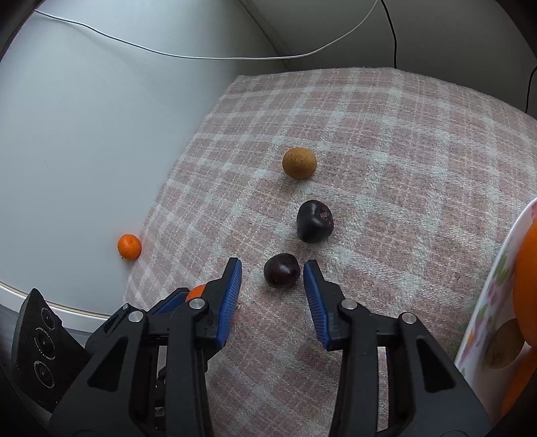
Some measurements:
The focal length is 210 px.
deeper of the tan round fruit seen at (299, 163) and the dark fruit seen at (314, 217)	tan round fruit
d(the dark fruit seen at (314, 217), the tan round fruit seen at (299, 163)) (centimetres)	5
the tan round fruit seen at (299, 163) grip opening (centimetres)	3
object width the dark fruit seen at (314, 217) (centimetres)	2
